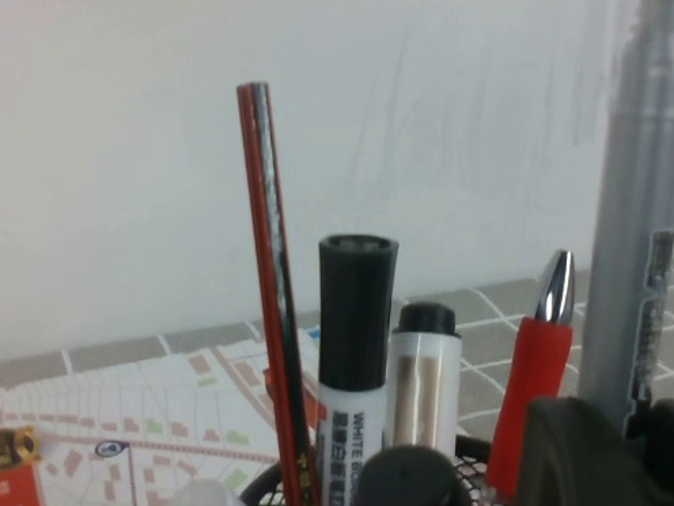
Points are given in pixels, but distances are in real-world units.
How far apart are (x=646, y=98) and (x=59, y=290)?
0.352 metres

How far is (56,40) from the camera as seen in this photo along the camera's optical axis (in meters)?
0.360

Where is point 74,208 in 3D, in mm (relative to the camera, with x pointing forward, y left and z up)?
(393, 127, 21)

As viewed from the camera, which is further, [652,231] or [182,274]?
[182,274]

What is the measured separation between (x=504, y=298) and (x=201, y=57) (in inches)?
9.28

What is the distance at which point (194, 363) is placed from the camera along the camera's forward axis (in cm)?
40.4

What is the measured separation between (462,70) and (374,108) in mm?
55

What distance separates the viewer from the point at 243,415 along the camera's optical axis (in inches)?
14.38

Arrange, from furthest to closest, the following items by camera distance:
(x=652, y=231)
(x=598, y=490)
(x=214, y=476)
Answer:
1. (x=214, y=476)
2. (x=652, y=231)
3. (x=598, y=490)

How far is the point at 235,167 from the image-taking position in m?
0.422

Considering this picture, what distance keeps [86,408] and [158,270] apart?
9.2cm

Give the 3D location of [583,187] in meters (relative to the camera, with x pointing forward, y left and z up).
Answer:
(0.527, -0.153, 0.041)

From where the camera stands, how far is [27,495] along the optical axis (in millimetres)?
303

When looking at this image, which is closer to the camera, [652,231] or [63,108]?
[652,231]

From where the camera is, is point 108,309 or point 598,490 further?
point 108,309

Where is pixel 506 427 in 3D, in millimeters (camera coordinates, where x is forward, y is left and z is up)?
(184, -37, -39)

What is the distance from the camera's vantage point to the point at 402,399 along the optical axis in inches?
7.26

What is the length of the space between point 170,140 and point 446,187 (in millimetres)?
166

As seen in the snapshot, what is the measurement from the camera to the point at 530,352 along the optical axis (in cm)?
18.1

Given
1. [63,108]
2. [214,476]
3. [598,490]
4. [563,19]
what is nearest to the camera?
[598,490]

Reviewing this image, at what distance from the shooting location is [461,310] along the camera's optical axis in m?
0.490

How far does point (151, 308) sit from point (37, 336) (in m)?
0.059

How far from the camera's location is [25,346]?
409 mm
